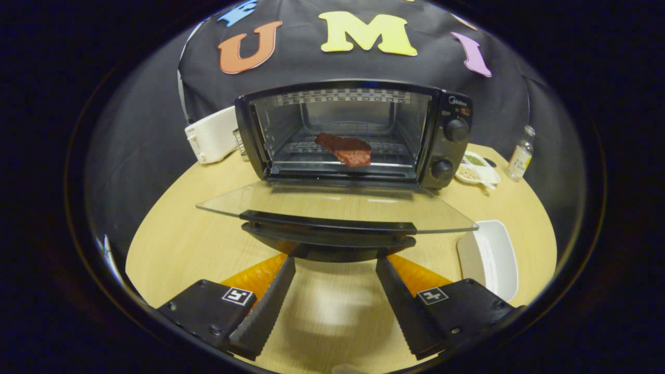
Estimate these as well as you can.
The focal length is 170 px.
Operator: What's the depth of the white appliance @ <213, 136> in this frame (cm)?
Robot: 36.7 cm
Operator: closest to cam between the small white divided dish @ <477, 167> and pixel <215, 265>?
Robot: Pixel <215, 265>
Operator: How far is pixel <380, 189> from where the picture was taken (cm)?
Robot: 29.3 cm
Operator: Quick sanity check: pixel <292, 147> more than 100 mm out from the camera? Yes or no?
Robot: Yes
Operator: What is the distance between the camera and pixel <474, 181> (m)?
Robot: 0.273 m
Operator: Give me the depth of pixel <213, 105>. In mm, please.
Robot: 528 mm
